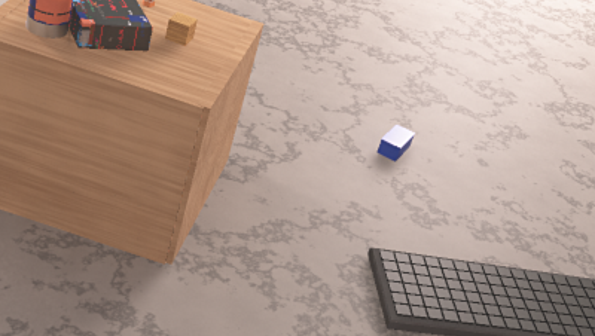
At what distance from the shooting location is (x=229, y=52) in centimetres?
111.2

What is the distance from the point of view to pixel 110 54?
103.8 cm

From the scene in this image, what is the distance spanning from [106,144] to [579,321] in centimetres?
58.3

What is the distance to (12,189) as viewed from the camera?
108.9cm

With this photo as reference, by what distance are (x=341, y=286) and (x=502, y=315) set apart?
0.618 ft

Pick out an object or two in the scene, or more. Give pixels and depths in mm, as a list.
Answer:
- cube (180,28): 1089 mm
- keyboard (540,309): 1181 mm
- block (396,143): 1410 mm

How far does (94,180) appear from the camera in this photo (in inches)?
41.82

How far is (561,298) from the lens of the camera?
120.7 centimetres

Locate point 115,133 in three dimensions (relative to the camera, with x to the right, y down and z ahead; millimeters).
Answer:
(-186, -36, 1028)

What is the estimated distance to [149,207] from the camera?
41.93 inches

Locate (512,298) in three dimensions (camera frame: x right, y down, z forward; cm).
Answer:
(25.4, 15.4, 118.1)

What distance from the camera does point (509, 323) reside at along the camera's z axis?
1139mm

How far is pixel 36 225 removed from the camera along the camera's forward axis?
43.24 inches
